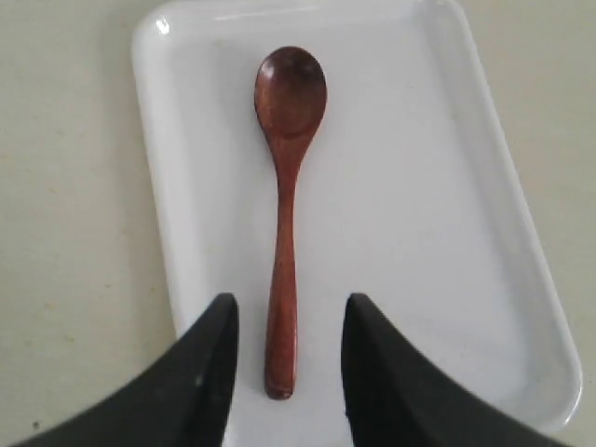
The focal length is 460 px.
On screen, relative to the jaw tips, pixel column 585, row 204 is higher.
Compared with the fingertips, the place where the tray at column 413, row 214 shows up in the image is higher.
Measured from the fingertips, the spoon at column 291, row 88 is 166 mm away.
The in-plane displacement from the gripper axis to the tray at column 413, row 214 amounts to 69 mm to the right and 25 mm down.
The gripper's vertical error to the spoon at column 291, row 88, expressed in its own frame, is 43 mm up.
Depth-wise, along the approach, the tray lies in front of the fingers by 142 mm.
